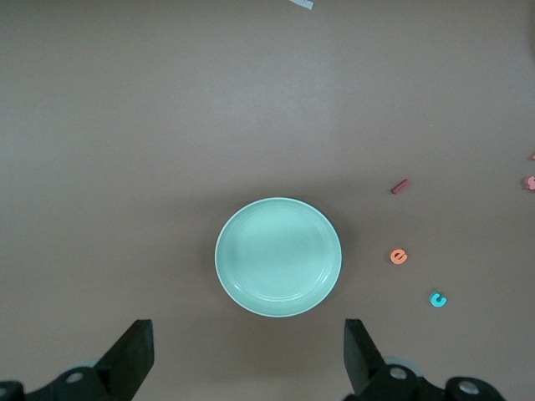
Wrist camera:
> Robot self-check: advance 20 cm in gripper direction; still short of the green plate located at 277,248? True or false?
True
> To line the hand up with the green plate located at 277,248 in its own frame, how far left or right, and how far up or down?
Move 2.2 cm to the right and 4.1 cm down.
